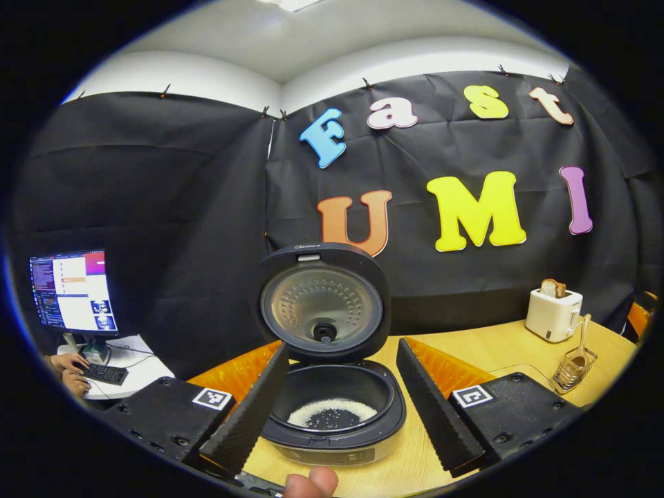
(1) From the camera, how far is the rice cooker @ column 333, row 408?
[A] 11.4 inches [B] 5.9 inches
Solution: A
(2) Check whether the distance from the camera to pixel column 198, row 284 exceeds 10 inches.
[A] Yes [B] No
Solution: A
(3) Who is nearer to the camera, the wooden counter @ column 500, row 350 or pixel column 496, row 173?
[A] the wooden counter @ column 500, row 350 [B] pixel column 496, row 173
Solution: A
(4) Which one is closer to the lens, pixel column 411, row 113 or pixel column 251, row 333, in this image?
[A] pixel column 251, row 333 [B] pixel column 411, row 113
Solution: B
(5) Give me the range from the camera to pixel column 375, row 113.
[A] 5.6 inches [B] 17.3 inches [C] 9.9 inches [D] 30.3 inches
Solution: D
